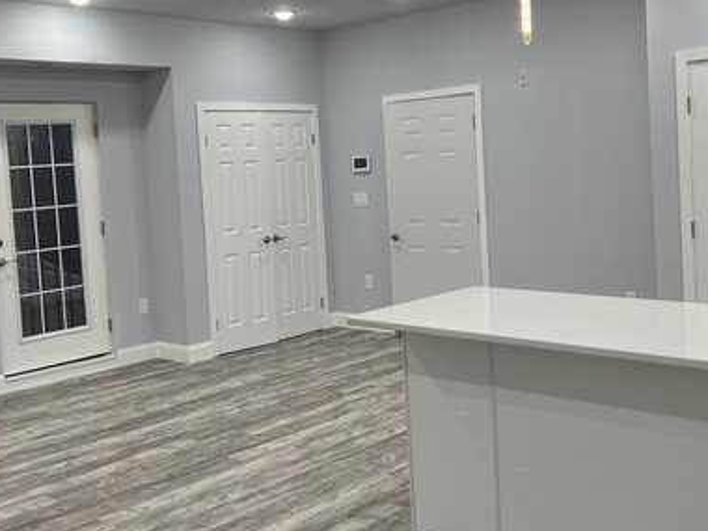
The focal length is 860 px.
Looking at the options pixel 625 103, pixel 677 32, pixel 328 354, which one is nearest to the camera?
pixel 677 32

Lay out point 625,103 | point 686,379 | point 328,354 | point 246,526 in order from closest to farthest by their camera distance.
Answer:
1. point 686,379
2. point 246,526
3. point 625,103
4. point 328,354

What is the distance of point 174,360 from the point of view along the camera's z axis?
688 centimetres

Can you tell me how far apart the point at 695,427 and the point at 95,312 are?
16.8ft

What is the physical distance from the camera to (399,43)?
7.03m

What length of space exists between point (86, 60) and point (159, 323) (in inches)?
85.2

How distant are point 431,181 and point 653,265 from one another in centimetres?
196

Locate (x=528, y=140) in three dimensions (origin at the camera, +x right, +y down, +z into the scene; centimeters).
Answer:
(129, -93, 630)

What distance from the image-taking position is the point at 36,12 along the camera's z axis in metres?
5.78

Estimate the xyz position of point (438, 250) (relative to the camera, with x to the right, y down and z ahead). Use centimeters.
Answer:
(69, -12, 698)

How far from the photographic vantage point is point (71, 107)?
21.2 ft

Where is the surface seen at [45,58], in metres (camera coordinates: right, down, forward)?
(-2.10, -1.41, 5.84)

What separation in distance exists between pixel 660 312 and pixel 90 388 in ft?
14.3

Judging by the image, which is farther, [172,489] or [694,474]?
[172,489]

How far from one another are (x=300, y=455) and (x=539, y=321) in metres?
1.87

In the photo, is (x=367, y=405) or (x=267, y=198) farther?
(x=267, y=198)

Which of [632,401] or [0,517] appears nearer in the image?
[632,401]

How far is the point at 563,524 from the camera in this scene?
117 inches

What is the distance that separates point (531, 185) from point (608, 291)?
0.96 m

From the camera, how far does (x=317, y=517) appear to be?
367 cm

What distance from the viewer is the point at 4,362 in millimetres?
6181

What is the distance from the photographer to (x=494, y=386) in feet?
10.1

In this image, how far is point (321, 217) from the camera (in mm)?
7743
